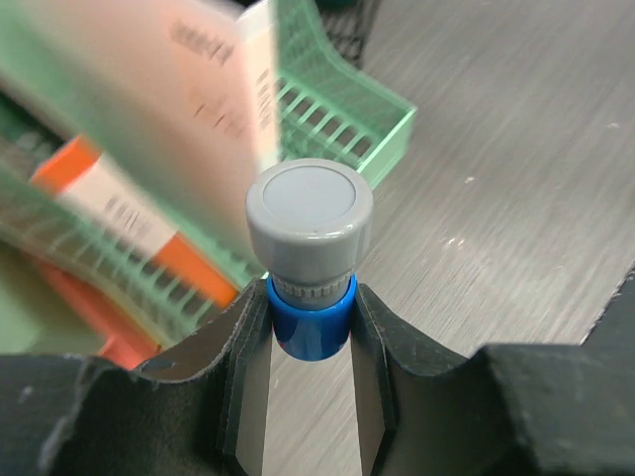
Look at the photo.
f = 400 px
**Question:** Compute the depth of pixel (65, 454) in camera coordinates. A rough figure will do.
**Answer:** Around 3 cm.

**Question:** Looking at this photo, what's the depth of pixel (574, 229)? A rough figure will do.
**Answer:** Around 43 cm.

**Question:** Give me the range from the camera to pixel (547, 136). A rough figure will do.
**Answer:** Around 47 cm.

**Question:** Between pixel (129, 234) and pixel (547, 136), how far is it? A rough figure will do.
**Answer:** Around 47 cm.

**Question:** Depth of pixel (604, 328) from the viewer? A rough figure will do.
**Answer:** Around 40 cm.

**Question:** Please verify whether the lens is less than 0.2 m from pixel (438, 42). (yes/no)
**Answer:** No.

